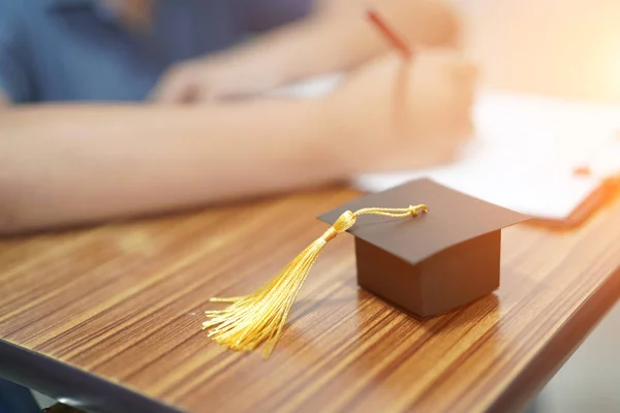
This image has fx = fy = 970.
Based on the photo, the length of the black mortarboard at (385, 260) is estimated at 0.17 m.
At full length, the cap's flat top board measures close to 0.11 m.
